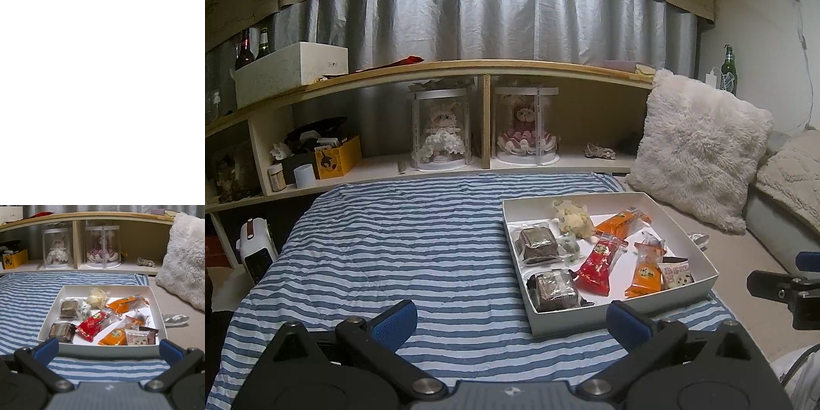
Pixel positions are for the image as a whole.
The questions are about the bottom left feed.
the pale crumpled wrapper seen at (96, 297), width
About 0.060 m.
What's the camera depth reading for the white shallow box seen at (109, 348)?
About 0.340 m.
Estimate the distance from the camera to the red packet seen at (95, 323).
About 0.423 m.
